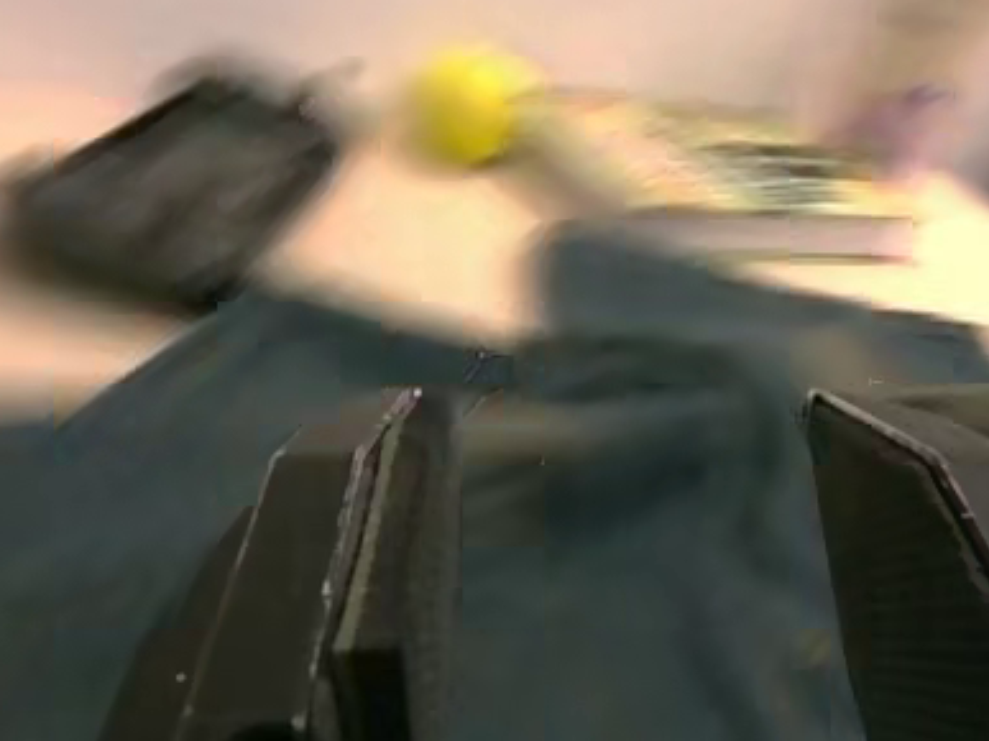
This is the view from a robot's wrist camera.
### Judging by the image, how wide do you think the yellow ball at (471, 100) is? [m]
About 0.068 metres

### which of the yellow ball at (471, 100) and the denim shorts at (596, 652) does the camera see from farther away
The yellow ball

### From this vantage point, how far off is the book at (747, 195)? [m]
About 0.585 metres

